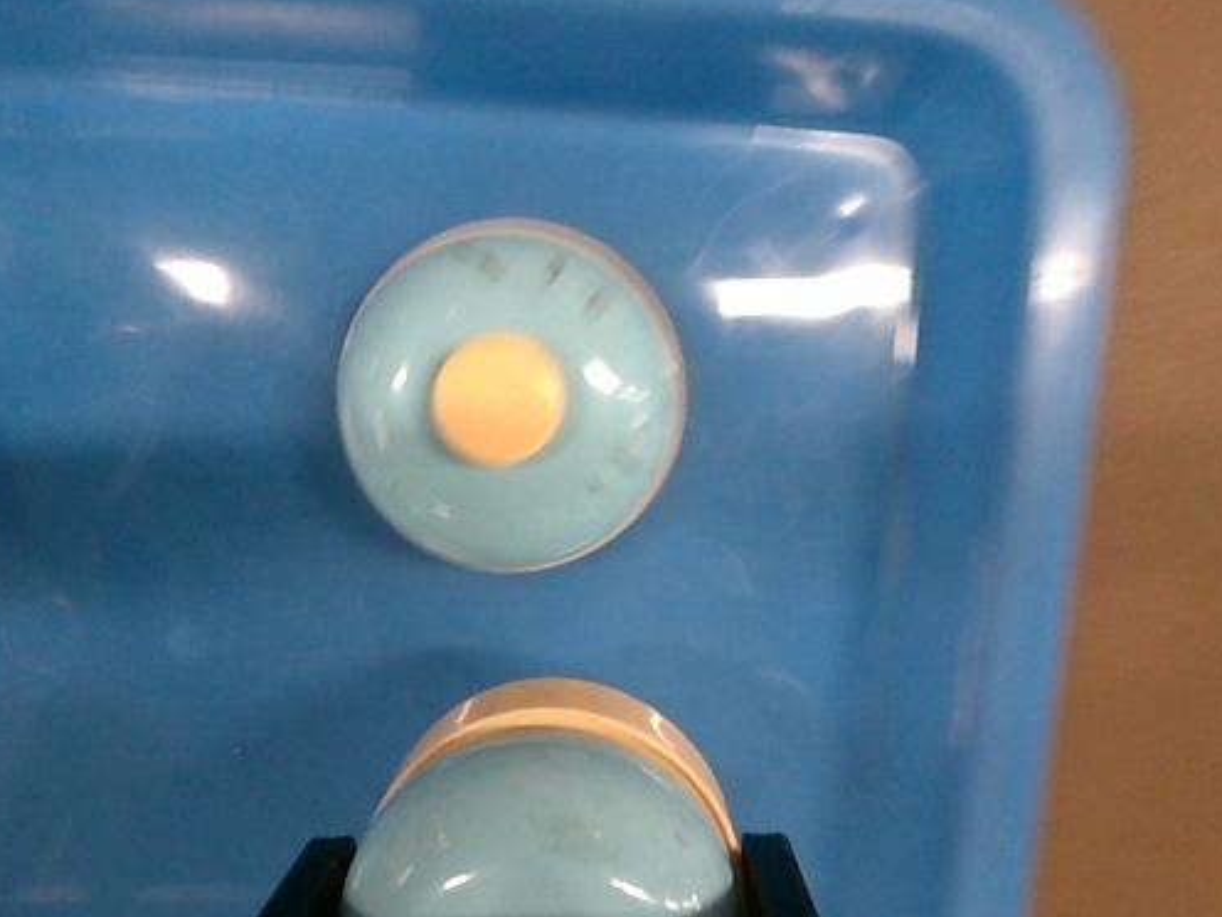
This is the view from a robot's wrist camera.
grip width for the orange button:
2 cm
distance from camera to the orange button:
15 cm
